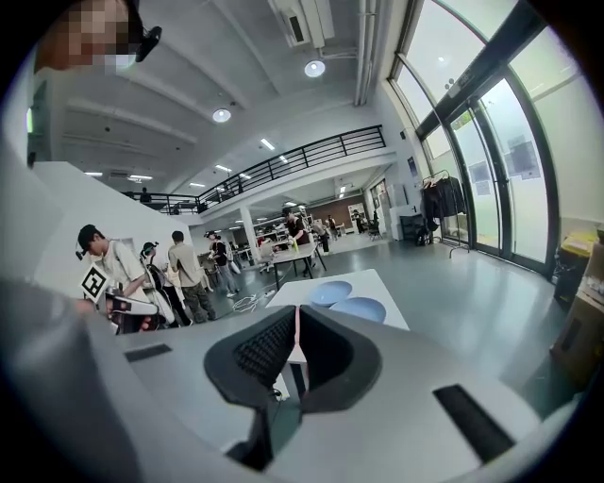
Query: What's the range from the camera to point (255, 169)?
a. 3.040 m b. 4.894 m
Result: b
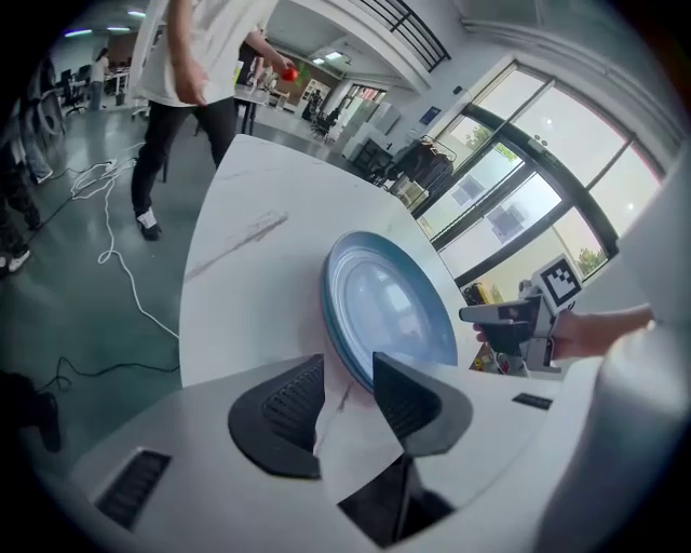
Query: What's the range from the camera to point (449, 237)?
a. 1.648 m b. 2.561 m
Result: b
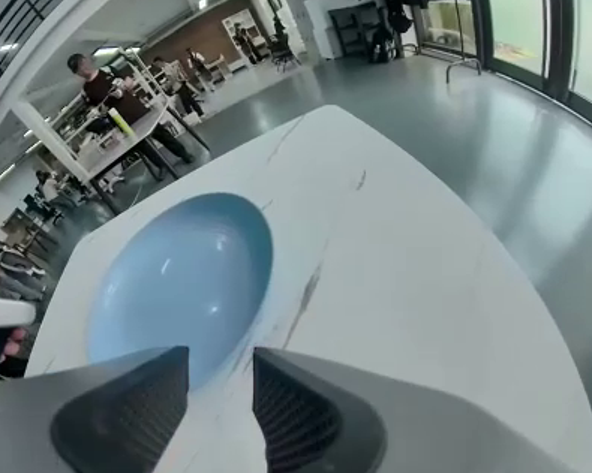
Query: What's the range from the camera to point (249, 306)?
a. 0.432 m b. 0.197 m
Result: b
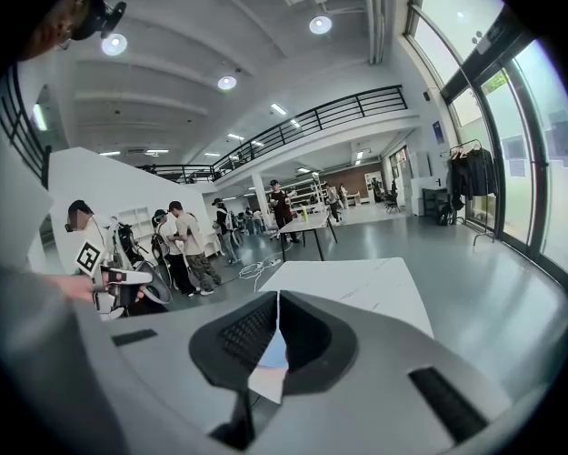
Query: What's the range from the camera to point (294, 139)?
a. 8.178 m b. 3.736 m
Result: b
